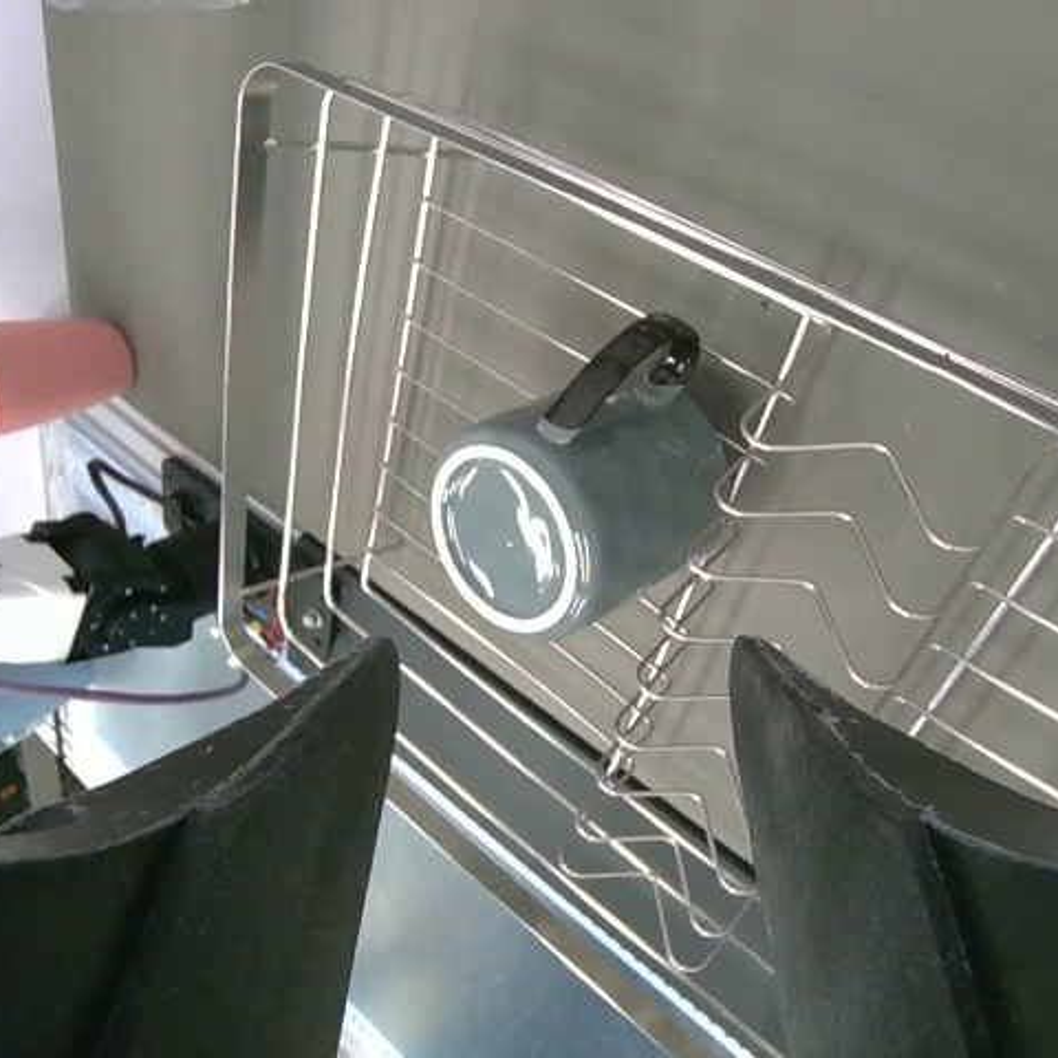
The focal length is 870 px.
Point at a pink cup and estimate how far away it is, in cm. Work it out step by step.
Position in the image: (18, 373)
Edges: (34, 320), (43, 421)
Size in pixels = √((43 − 34)² + (421 − 320)²) = 101 px
True size ≈ 7.2 cm
Depth = focal length × true size ÷ size in pixels = 870 × 7.2 ÷ 101 = 62.0 cm
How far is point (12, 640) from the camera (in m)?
0.487
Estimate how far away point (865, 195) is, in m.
0.308
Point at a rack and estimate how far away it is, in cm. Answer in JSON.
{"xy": [1052, 596], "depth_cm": 31.6}
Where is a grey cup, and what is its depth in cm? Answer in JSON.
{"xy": [571, 497], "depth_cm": 28.8}
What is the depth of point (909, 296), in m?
0.311
